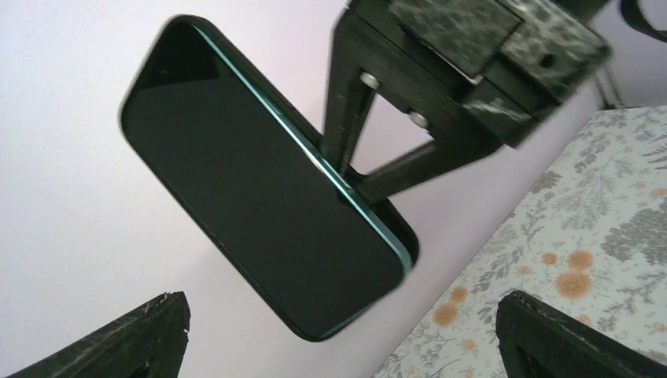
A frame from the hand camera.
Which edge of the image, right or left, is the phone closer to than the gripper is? Left.
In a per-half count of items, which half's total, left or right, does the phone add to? Left.
